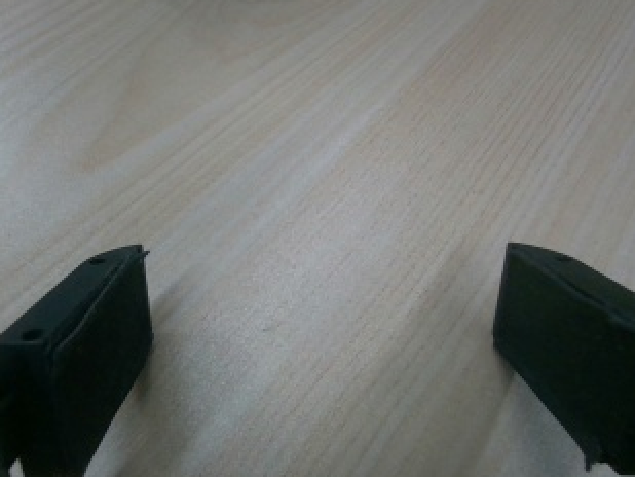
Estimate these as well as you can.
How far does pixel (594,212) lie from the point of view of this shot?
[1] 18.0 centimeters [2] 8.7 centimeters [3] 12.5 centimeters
[3] 12.5 centimeters
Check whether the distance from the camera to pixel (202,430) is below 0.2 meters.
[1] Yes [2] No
[1] Yes
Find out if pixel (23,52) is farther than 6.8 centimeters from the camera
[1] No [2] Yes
[2] Yes
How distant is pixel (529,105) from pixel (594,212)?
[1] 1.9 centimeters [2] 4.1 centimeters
[2] 4.1 centimeters
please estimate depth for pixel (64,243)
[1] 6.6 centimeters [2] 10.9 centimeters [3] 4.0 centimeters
[2] 10.9 centimeters
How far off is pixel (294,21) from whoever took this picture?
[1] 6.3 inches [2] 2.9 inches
[1] 6.3 inches
